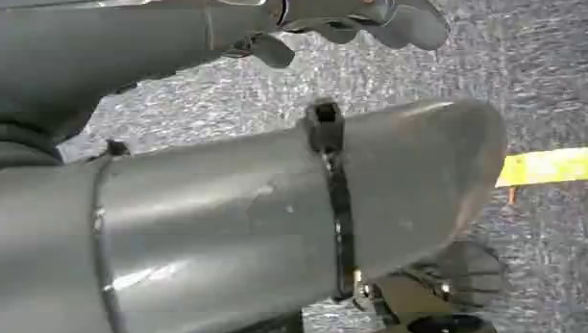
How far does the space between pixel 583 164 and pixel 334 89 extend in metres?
0.389

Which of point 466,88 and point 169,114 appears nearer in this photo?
point 466,88

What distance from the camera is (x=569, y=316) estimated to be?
1.653ft

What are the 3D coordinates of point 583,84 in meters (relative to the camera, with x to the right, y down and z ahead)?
(0.390, -0.110, 0.504)

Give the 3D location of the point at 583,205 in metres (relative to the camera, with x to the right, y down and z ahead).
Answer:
(0.380, 0.052, 0.499)

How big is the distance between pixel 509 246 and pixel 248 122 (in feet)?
1.602

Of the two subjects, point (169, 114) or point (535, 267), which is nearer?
point (535, 267)

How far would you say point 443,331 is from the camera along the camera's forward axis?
0.262 meters

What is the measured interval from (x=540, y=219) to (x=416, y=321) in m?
0.358

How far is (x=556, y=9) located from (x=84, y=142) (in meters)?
0.982

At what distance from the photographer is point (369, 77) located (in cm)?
66.3

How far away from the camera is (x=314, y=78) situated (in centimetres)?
71.3

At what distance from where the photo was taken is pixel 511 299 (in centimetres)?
54.0

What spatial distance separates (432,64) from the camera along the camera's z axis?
2.004ft

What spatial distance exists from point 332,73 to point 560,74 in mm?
349

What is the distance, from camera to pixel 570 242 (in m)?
0.506

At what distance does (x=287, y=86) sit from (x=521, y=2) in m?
0.400

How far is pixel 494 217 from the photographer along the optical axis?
55.5cm

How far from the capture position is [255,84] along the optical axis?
0.774 metres

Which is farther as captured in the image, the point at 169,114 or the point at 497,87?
the point at 169,114

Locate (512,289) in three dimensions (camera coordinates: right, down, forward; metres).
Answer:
(0.300, 0.169, 0.539)
